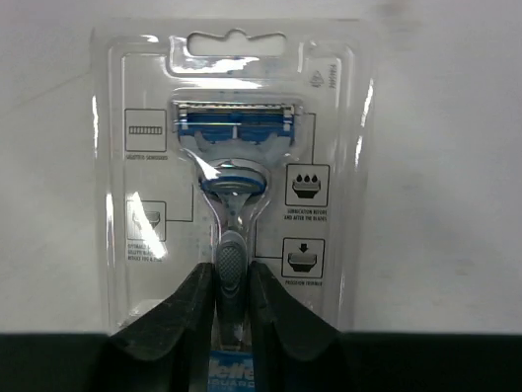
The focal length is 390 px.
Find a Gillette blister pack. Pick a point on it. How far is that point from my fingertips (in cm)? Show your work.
Where the fingertips would meet: pixel (224, 263), depth ≈ 14.9 cm
Gillette blister pack: pixel (232, 124), depth ≈ 13.7 cm
Forward = object depth - fingertip depth = 13.7 - 14.9 = -1.2 cm
Right of the fingertips ≈ 0.3 cm
Down from the fingertips ≈ -5.0 cm
Distance = sqrt(forward^2 + right^2 + down^2) = sqrt((-1.2)^2 + 0.3^2 + (-5.0)^2) = 5.2 cm
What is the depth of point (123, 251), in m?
0.162
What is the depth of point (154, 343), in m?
0.072
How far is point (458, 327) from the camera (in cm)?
15.3
